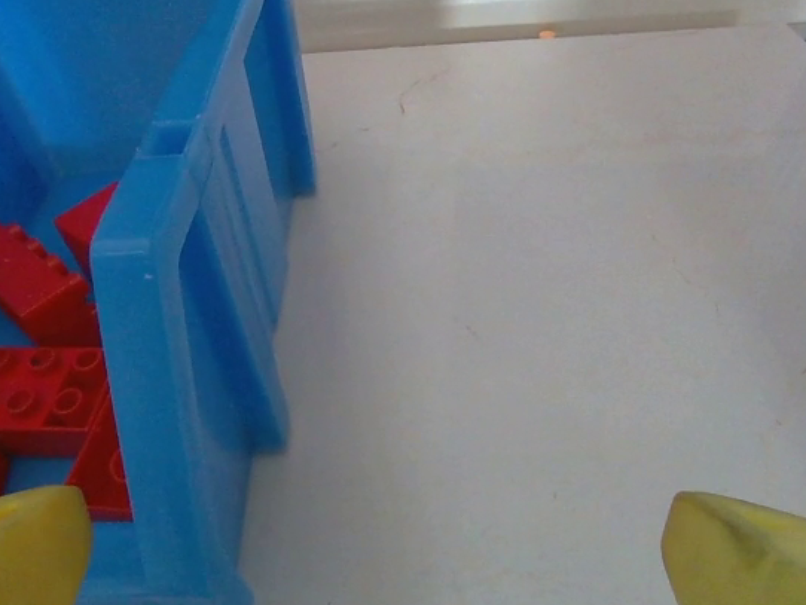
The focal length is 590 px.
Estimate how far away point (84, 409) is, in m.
0.181
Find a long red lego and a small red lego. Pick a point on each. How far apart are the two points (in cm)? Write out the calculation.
Long red lego: pixel (27, 280), depth ≈ 20.6 cm
Small red lego: pixel (78, 223), depth ≈ 22.4 cm
Offset across the image ≈ 2.4 cm
Depth offset = 22.4 - 20.6 = 1.8 cm
Distance = √(offset across the image² + depth offset²) = √(2.4² + 1.8²) = 3.0 cm
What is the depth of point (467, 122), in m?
0.318
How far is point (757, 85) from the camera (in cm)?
32.3
